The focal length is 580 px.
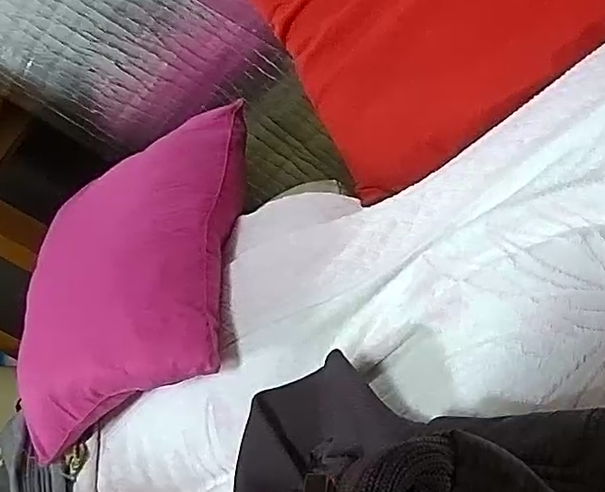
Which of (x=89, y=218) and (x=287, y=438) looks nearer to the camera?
(x=287, y=438)

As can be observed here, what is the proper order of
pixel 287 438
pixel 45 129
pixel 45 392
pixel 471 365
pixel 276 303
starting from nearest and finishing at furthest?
pixel 471 365, pixel 287 438, pixel 276 303, pixel 45 392, pixel 45 129

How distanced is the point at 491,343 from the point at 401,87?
284mm

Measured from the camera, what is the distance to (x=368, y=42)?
53.9 centimetres

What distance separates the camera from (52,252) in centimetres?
70.1

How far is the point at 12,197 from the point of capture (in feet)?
2.761

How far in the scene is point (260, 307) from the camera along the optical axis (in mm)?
508

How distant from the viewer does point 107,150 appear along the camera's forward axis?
0.946 m

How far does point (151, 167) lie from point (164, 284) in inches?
7.51

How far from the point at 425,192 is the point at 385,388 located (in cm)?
17.7

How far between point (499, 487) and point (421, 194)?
1.319 feet

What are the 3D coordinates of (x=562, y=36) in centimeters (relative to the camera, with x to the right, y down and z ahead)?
(21.1, -18.4, 42.8)

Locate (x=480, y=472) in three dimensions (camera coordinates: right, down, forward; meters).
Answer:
(0.035, 0.043, 0.102)

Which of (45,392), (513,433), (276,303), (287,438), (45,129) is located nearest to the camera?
(513,433)

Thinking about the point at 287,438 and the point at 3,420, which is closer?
the point at 287,438

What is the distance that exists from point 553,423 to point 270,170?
744mm

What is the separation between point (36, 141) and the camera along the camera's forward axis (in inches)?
35.37

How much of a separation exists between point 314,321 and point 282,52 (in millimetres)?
452

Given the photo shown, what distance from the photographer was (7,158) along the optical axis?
859mm

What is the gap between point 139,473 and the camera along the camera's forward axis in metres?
0.632

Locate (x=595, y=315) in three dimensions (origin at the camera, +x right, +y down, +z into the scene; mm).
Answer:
(157, 34, 280)

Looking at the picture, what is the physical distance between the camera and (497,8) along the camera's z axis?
1.479 feet

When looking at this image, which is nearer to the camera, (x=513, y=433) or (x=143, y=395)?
(x=513, y=433)
